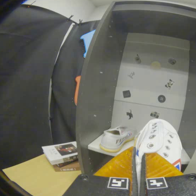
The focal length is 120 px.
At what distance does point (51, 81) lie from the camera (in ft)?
3.402

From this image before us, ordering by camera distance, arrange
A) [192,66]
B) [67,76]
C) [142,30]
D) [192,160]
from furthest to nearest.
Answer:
[67,76], [142,30], [192,66], [192,160]

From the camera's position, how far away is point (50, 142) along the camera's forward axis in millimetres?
1048

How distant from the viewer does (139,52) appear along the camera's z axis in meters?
0.522

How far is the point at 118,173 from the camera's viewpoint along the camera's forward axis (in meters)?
0.081

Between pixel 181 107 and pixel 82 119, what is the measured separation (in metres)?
0.424

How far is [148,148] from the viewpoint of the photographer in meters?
0.118

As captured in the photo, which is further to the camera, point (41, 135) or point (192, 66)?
point (41, 135)

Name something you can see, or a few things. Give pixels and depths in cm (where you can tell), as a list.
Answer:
- shoe cabinet (94, 89): 38.4 cm
- pale wooden bench (38, 179)
- white shoe (159, 141): 12.1 cm

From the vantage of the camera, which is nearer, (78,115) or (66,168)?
(78,115)

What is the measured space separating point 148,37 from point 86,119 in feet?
1.803

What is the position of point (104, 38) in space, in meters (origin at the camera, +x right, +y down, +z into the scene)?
(0.004, -0.239, 0.362)

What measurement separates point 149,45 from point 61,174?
0.944 m

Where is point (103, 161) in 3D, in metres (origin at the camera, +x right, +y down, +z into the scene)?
(0.001, 0.349, 0.483)

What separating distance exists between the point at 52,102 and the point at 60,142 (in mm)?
425

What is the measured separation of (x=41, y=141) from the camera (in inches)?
38.49

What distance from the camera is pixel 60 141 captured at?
101.9 centimetres

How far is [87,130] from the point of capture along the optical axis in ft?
1.205
